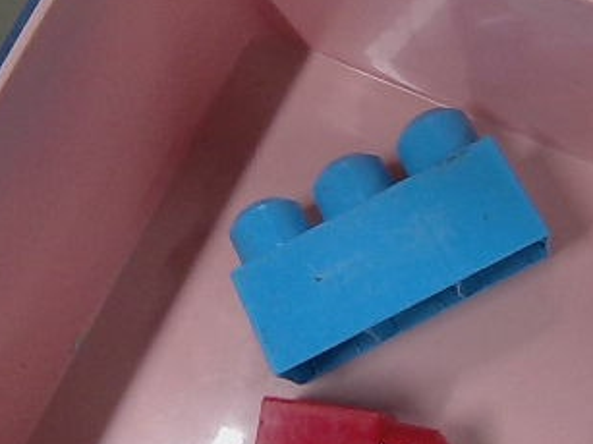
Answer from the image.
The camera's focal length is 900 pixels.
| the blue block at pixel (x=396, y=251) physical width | 6.1 cm |
